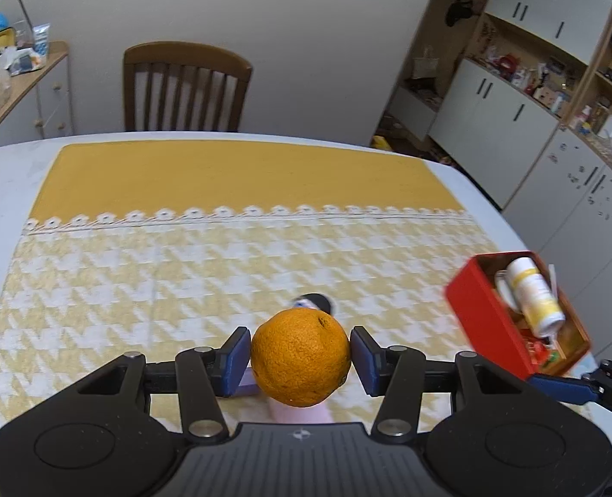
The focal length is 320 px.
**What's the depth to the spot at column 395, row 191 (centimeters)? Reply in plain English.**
The estimated depth of the spot at column 395, row 191 from the camera is 51.2 cm.

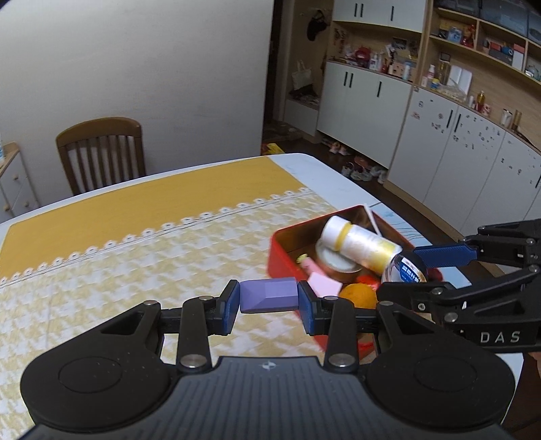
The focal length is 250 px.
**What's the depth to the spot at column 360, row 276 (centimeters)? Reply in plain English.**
The estimated depth of the spot at column 360, row 276 from the camera is 32.2 cm.

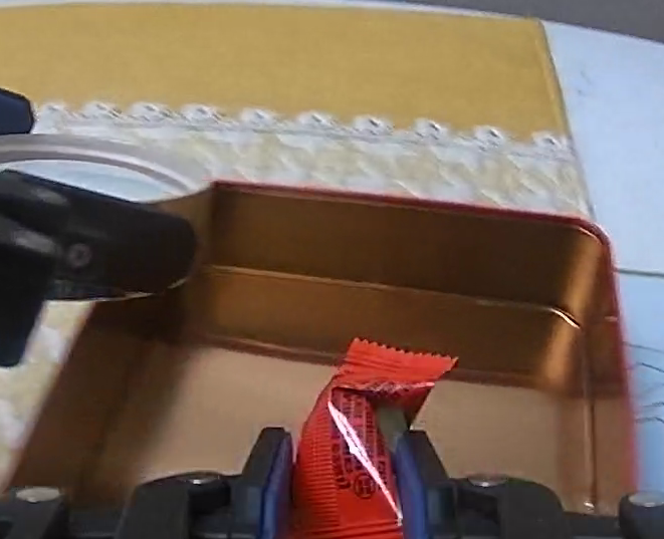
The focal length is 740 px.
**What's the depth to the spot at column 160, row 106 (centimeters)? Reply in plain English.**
The estimated depth of the spot at column 160, row 106 from the camera is 45.7 cm.

